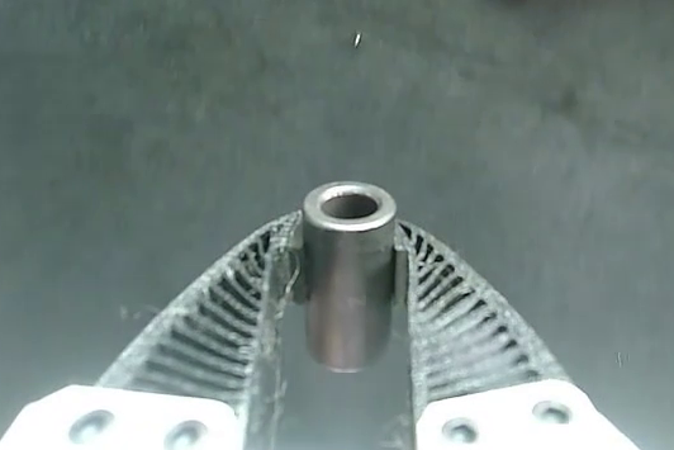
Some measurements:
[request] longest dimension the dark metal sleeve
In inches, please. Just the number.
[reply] 1.7
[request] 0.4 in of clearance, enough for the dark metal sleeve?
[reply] nope
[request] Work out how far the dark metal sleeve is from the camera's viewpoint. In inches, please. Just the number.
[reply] 4.7
